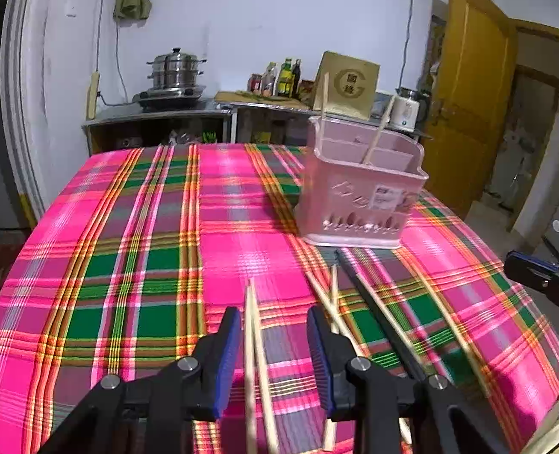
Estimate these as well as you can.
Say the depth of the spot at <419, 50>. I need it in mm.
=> 1368 mm
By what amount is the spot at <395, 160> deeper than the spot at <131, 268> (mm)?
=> 74 mm
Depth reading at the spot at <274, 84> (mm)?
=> 1422 mm
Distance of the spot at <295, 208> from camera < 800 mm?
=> yep
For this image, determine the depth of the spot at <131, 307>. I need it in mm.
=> 208 mm
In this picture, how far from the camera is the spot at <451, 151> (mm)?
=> 1455 mm
